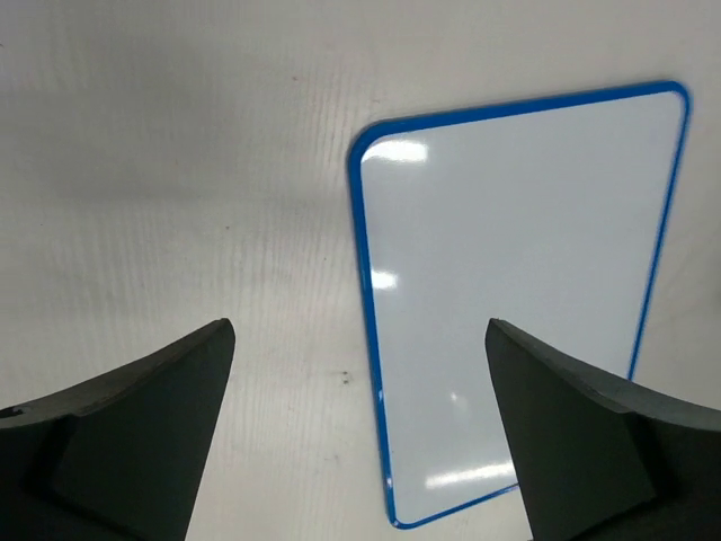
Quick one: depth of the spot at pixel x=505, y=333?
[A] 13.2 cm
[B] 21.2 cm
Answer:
[A] 13.2 cm
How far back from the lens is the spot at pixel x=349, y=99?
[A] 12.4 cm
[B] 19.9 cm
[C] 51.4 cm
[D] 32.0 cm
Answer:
[B] 19.9 cm
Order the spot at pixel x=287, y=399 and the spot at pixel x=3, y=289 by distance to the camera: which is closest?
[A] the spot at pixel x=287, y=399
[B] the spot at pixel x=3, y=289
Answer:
[B] the spot at pixel x=3, y=289
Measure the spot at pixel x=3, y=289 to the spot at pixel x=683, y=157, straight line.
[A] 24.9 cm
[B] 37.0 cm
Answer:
[B] 37.0 cm
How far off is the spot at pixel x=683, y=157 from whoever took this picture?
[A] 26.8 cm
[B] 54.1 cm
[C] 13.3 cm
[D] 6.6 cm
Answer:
[A] 26.8 cm
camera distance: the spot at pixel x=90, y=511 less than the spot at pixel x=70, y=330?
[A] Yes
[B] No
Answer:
[A] Yes
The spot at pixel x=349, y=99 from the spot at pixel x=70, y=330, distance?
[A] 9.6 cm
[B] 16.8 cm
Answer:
[B] 16.8 cm
